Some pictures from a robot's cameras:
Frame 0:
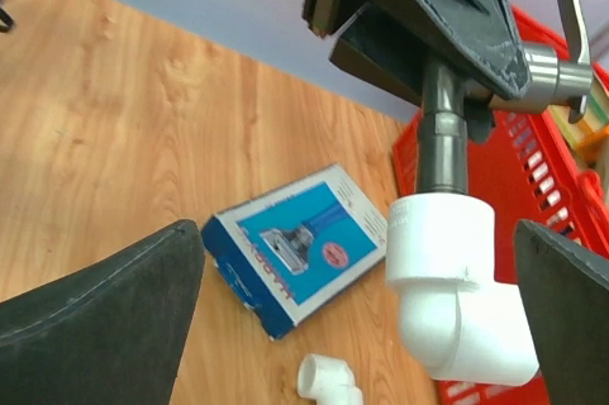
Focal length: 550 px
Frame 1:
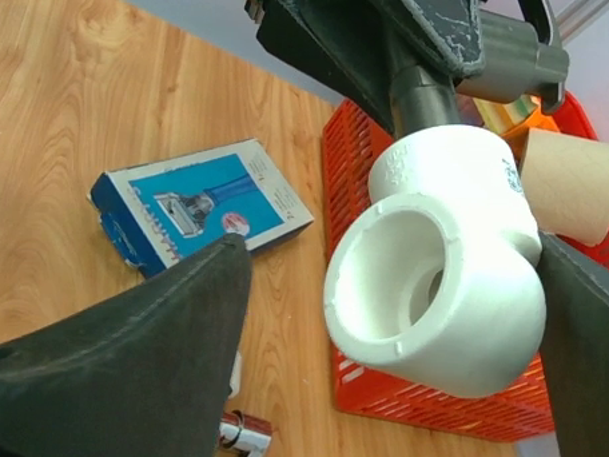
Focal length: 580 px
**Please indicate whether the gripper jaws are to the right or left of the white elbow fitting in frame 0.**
Left

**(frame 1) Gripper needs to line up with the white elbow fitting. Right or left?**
Right

